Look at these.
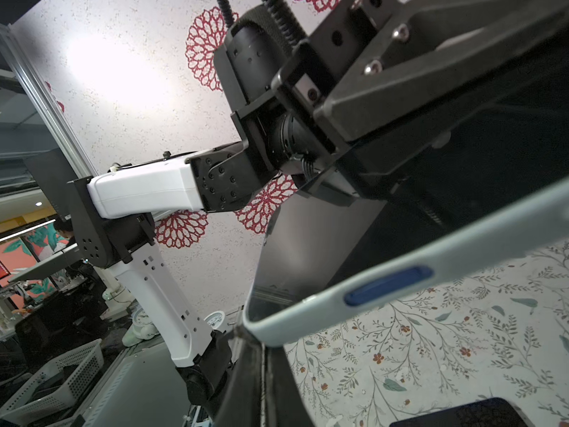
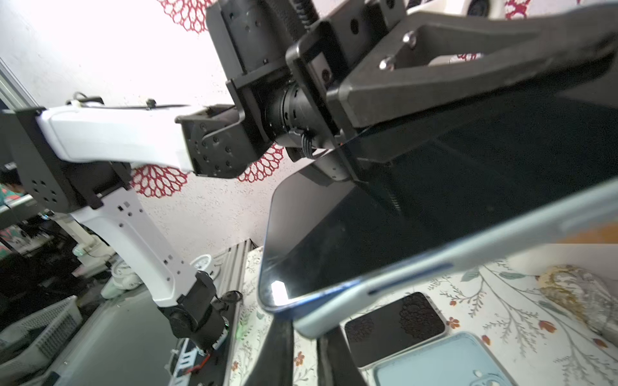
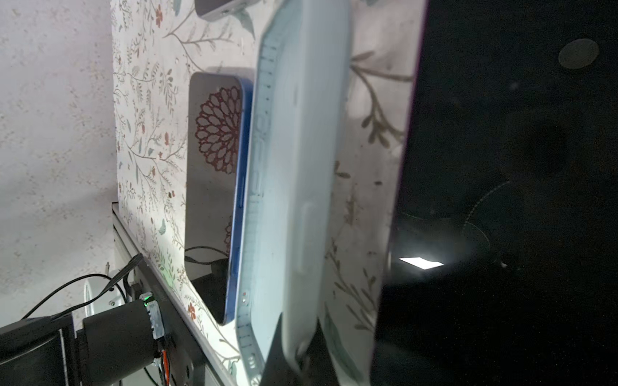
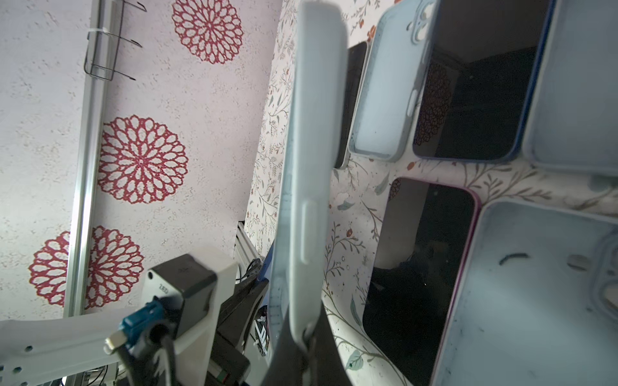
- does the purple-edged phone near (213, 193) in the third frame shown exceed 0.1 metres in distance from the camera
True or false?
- True
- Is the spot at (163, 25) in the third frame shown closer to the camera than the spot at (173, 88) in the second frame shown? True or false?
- True
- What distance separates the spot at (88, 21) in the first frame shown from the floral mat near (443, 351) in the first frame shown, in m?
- 0.994 metres
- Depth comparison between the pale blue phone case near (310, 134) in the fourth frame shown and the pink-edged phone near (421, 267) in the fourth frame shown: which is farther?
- The pink-edged phone
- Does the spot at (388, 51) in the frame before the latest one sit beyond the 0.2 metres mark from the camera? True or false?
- False
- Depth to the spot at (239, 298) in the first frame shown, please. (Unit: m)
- 0.767 metres
